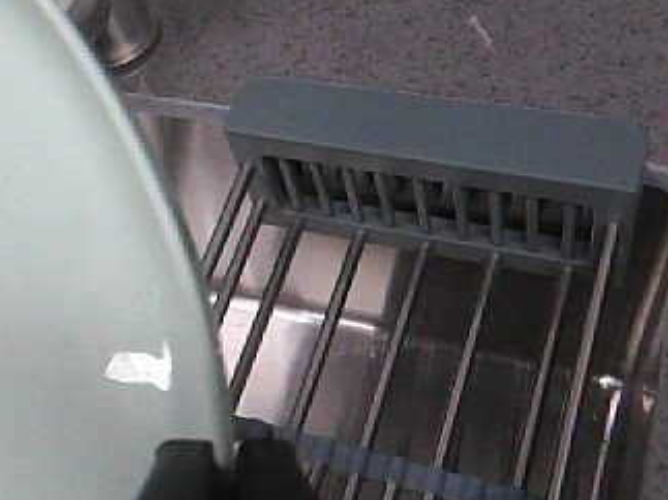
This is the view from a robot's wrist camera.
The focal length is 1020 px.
What's the range from the camera to the point at [596, 151], in meters? Round it.
Answer: 0.45 meters
Estimate how far from the lens the point at [509, 253] is. [meters] Round it.
Answer: 0.49 meters
Let me know the depth of the point at [191, 23]. [meters] Round it.
Answer: 0.55 meters
What's the distance from my viewpoint to the point at [528, 310], in meters? Round it.
Answer: 0.47 meters
How far is it from the point at [596, 151] over to the point at [509, 253], in meters? Round it.
Answer: 0.06 meters
How far does the point at [385, 273] lie from the point of view of this shot, in meters? Round it.
Answer: 0.51 meters
